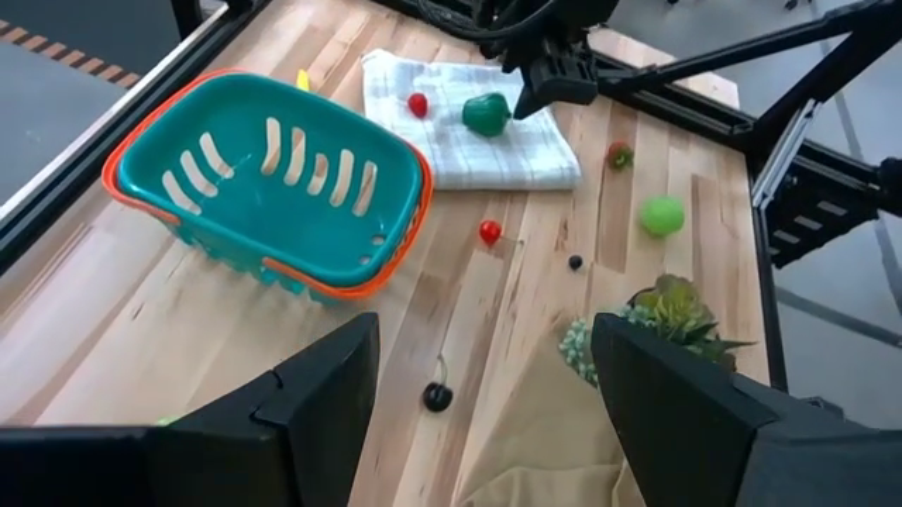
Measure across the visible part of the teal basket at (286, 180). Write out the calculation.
Real size ≈ 22.4 cm
Opposite edges: (150, 125), (401, 239)
Size in the image = sqrt((401 - 150)^2 + (239 - 125)^2) = 276 px
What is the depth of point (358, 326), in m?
0.097
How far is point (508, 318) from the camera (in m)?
0.465
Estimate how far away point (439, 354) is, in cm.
43.0
